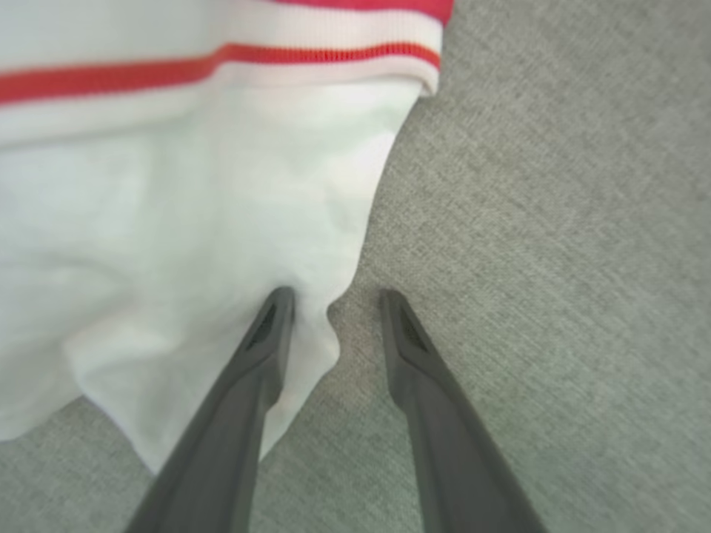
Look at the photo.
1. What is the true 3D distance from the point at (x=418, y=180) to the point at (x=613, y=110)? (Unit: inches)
Close to 2.0 in.
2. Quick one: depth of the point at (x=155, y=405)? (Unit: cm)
Around 9.7 cm.
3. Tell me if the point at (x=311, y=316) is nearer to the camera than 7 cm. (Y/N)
N
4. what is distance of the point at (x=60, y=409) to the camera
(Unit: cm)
9.7 cm, roughly.
